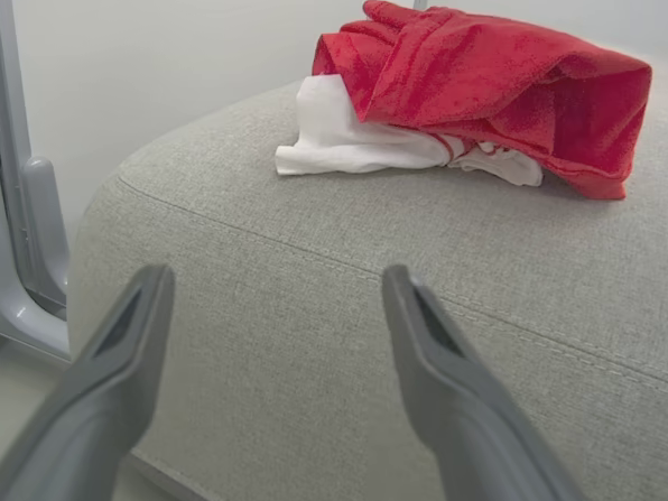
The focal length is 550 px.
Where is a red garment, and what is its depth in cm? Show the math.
Position in the image: (482, 77)
Edge pixels: (465, 138), (505, 19)
Apparent size = sqrt((505 - 465)^2 + (138 - 19)^2) = 126 px
Actual size ≈ 6.7 cm
Distance from the camera = focal length * actual size / apparent size = 550 * 6.7 / 126 = 29.2 cm
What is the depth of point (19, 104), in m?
0.584
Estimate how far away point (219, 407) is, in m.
0.355
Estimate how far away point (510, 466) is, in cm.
6.2
